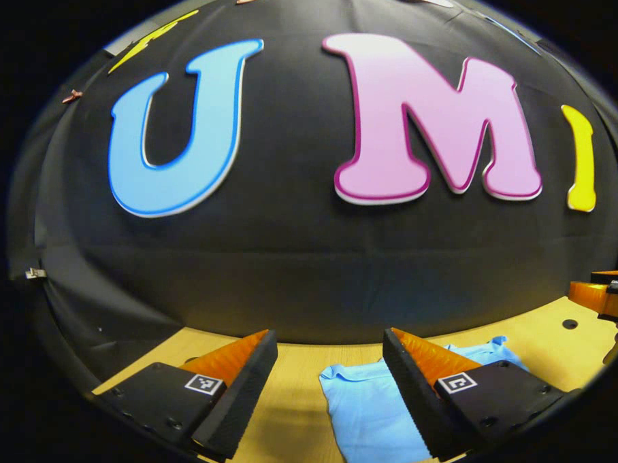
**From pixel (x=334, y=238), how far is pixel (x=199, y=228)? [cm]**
approx. 18 cm

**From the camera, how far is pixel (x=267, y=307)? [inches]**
approx. 13 in

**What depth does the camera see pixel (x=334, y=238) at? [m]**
approx. 0.26 m

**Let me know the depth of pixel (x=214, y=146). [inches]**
approx. 9 in

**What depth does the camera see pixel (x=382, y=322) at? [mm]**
approx. 312 mm

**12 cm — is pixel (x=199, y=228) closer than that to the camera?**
no

